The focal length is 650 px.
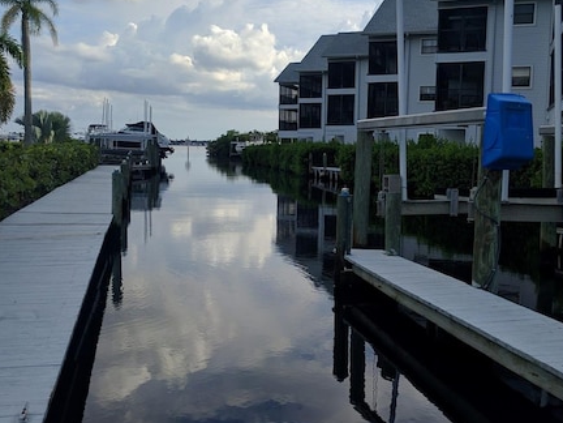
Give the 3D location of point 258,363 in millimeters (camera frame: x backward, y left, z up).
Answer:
(-8274, 289, -1920)

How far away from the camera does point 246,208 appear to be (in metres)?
26.7

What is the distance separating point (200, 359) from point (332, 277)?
18.1 feet

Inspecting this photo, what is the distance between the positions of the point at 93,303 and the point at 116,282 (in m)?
1.69

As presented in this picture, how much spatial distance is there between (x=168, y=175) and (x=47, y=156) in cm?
2841

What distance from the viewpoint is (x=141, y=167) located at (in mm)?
42173

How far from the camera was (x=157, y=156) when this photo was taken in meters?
50.2

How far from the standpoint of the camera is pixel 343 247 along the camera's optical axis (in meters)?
11.4

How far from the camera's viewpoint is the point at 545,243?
14.2 meters

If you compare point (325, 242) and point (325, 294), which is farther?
point (325, 242)

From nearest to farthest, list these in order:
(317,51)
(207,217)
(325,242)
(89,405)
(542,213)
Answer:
(89,405)
(542,213)
(325,242)
(207,217)
(317,51)

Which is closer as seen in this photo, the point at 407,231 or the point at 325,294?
the point at 325,294

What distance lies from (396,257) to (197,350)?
3986 millimetres

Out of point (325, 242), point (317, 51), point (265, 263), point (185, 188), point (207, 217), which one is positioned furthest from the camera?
point (317, 51)

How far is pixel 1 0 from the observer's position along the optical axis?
107 feet

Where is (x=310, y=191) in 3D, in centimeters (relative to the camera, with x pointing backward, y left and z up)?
(-3533, -159, 110)

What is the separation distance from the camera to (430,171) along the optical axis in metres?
24.9

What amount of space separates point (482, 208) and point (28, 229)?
9.10m

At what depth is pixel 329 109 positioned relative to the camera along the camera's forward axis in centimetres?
5212

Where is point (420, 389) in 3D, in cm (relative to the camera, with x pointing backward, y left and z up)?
(-758, -160, -205)

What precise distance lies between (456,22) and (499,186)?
88.4 feet

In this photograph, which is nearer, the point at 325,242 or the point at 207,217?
the point at 325,242

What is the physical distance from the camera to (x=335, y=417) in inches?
267
